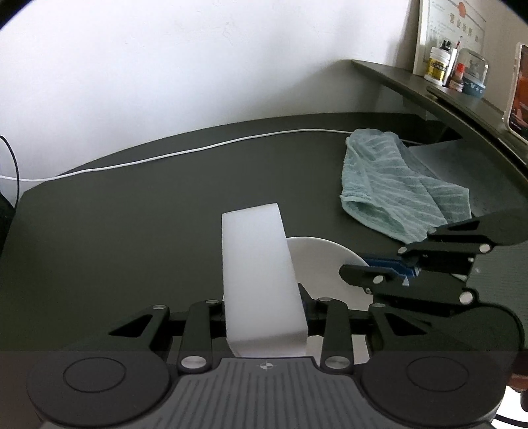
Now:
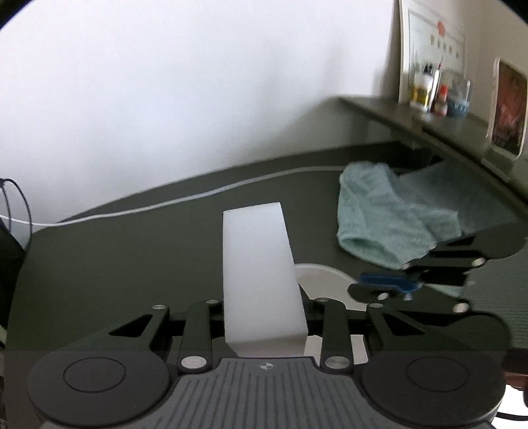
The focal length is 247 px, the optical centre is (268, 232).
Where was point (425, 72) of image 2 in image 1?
[442, 47]
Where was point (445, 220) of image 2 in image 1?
[455, 196]
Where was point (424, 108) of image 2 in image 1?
[439, 83]
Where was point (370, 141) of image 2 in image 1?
[380, 109]
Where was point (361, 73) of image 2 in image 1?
[376, 39]
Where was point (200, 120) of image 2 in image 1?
[203, 74]
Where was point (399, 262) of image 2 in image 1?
[403, 233]
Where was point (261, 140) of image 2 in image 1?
[266, 97]
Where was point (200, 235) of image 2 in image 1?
[195, 189]
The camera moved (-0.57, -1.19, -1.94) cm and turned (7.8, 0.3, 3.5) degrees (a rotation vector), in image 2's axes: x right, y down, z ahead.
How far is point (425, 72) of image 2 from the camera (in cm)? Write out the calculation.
In image 1: (442, 47)
Lens distortion: too large to triangulate
Depth by eye: about 41.7 cm
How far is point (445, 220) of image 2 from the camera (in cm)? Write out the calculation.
In image 1: (455, 196)
Lens distortion: too large to triangulate
Depth by eye: about 27.8 cm
